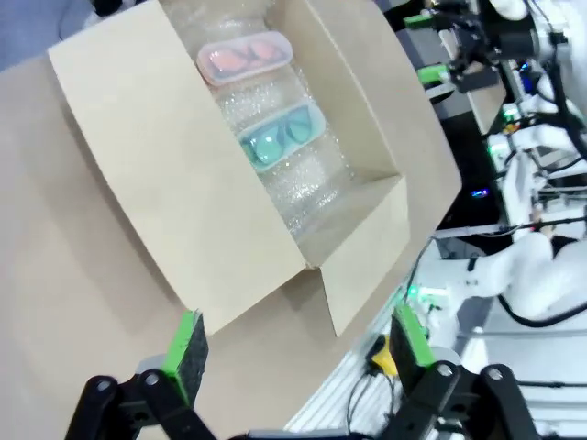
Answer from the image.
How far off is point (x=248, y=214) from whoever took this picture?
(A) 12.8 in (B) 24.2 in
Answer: A
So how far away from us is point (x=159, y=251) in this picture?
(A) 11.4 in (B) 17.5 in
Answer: A
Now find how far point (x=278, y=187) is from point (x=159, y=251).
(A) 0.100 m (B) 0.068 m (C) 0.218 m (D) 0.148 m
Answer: C
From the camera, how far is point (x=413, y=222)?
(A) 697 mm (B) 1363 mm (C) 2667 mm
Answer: A
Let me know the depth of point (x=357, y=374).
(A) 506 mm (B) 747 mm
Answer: B
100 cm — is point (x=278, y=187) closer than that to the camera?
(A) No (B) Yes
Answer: B
